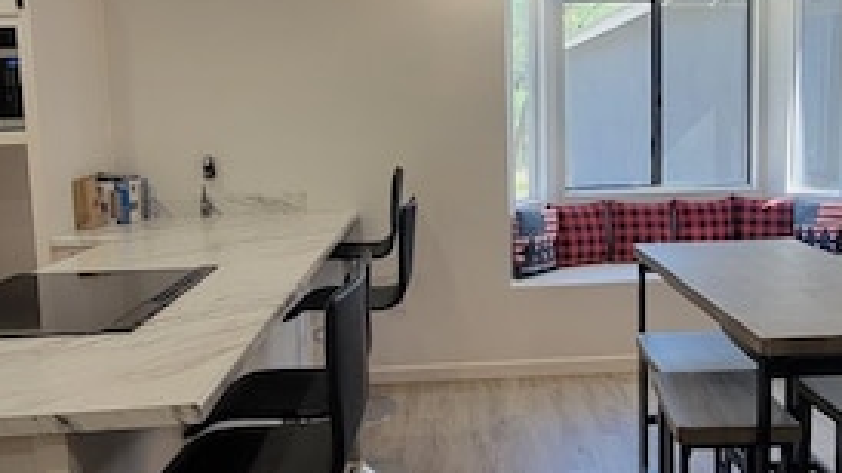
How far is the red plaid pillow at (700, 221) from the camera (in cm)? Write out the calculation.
Edges: (674, 218), (733, 218)
True size ≈ 35.1 cm
Size in the image = 733 − 674 = 59 px
Focal length ≈ 810 px
Distance = focal length × true size ÷ size in the image = 810 × 35.1 ÷ 59 = 481.9 cm
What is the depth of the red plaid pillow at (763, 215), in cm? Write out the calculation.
Edges: (734, 217), (794, 217)
True size ≈ 35.2 cm
Size in the image = 794 − 734 = 60 px
Distance = focal length × true size ÷ size in the image = 810 × 35.2 ÷ 60 = 475.2 cm
